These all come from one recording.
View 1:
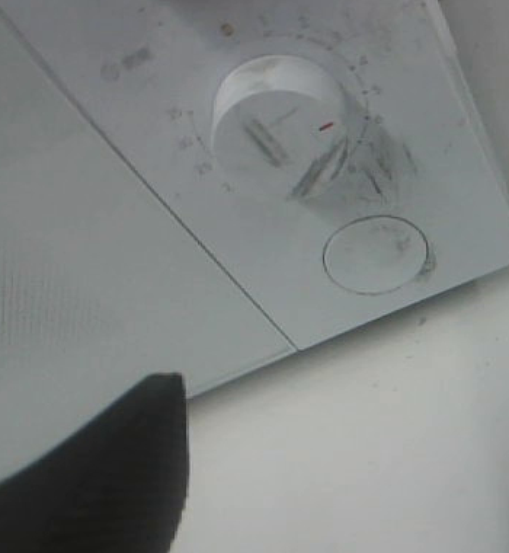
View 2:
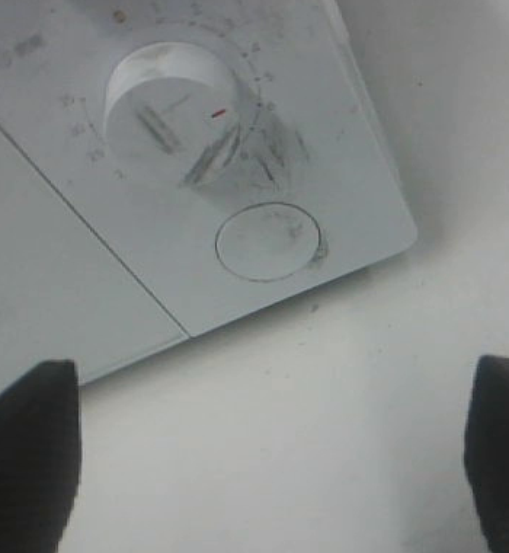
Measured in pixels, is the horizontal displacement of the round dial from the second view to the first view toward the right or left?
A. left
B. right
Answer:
B.
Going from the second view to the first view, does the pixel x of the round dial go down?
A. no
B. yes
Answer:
A.
